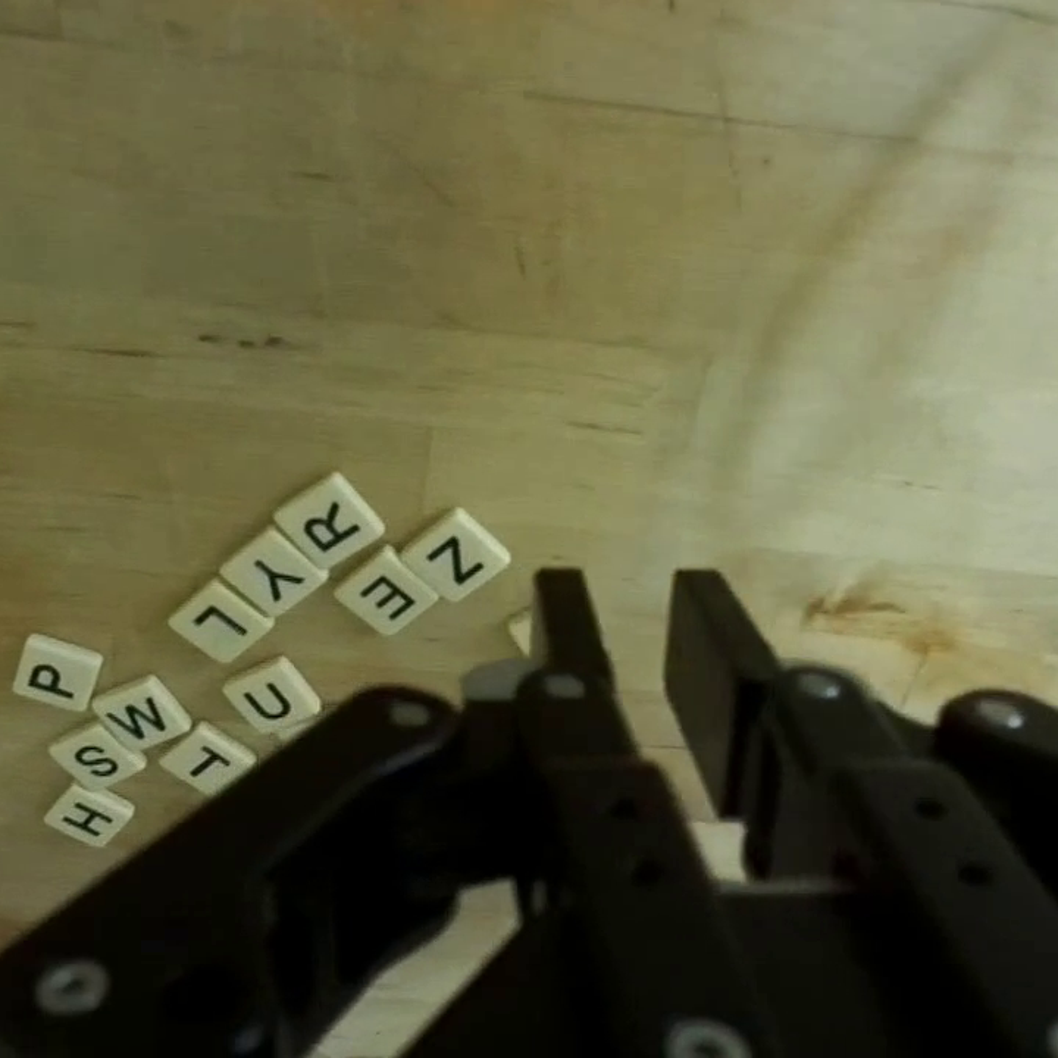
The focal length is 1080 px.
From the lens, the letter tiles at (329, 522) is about 10 inches away.
